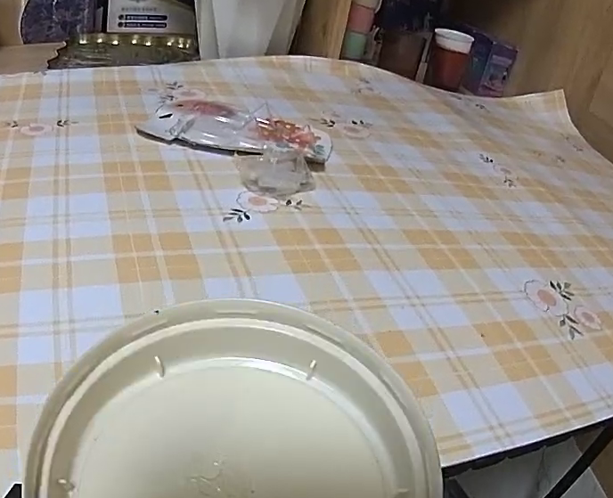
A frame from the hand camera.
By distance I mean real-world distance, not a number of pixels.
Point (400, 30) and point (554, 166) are 34 centimeters apart.
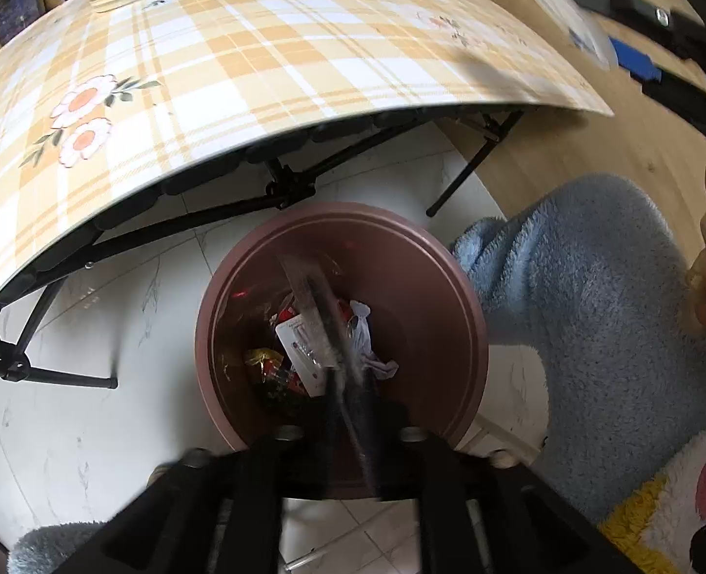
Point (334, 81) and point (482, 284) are 28 centimeters apart.
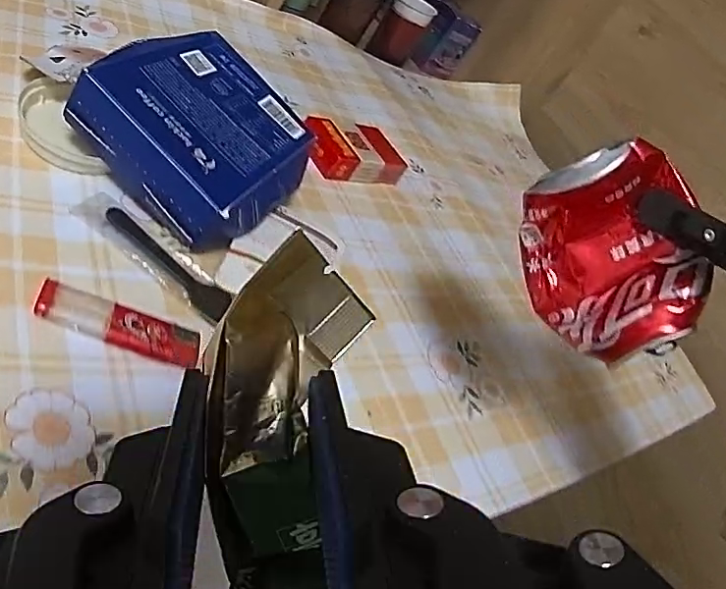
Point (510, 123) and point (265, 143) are 62 centimeters apart.
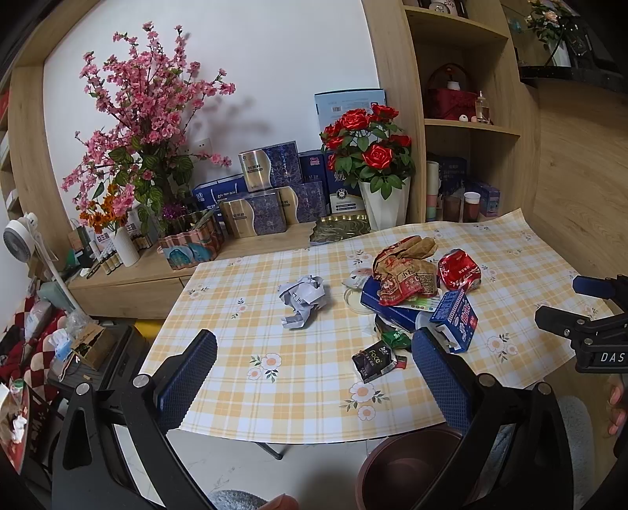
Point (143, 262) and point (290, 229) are 74 centimeters apart.
